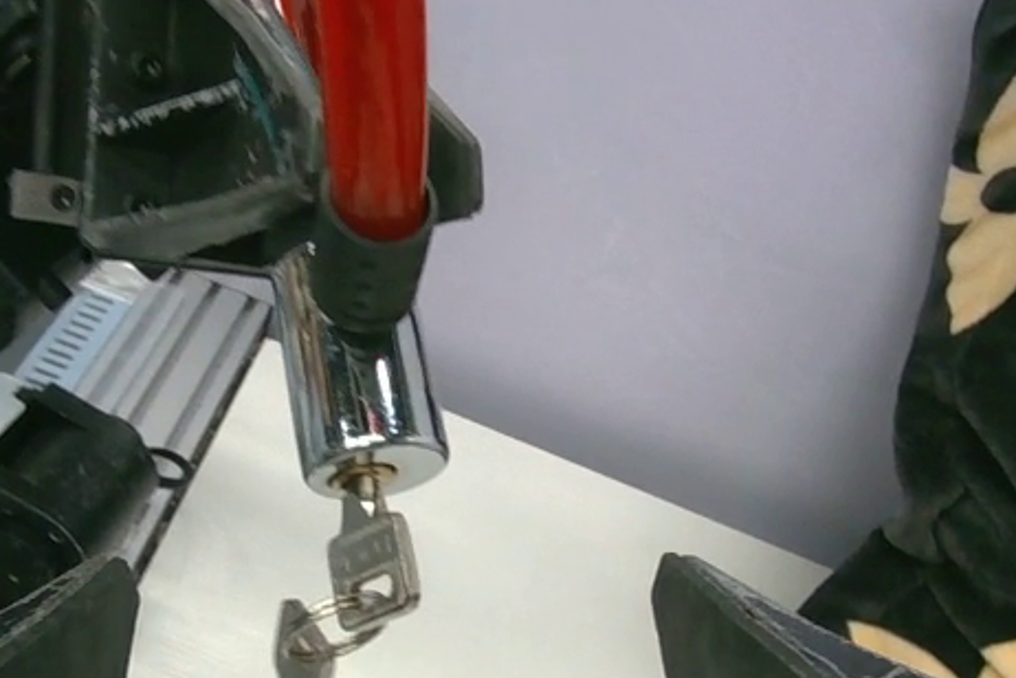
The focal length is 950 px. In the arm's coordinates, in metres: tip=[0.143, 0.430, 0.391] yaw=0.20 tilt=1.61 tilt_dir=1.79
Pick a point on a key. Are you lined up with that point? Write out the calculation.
Key: at (372, 551)
Spot straight below the gripper: (394, 574)
Offset right in the image ≈ -0.004 m
Offset up in the image ≈ 0.003 m
Image right, in the arm's axes = (cos(yaw), sin(yaw)) = (cos(0.20), sin(0.20)) = (0.980, 0.199)
Image up, in the arm's axes = (-sin(yaw), cos(yaw)) = (-0.199, 0.980)
Move = offset right · image right + offset up · image up = -0.004 · (0.980, 0.199) + 0.003 · (-0.199, 0.980) = (-0.005, 0.002) m
Target = tip + move = (0.143, 0.430) + (-0.005, 0.002) = (0.138, 0.432) m
Length of the move = √((-0.005)² + 0.002²) = 0.005 m
Lined up (within 0.02 m)? 0.005 < 0.02, so yes
